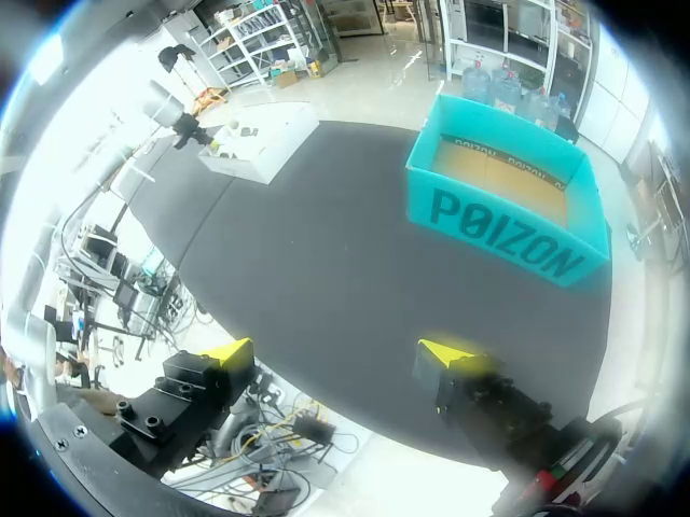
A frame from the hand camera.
Is it the white shoebox at <258, 135> or the teal box at <506, 233> that's closer to the camera?
Answer:
the teal box
Say whether the spot at pixel <316, 427> is located less than 0.7 m from the camera that shot this.
Answer:
no
Give me the depth of the spot at pixel <508, 124>.
Answer:
0.335 m
Is the spot at pixel <202, 165> farther from the camera than the spot at pixel <261, 392>?
Answer:
no
How much distance lies between the teal box at <506, 233> and the white shoebox at <258, 135>, point to point?
Answer:
0.790 m
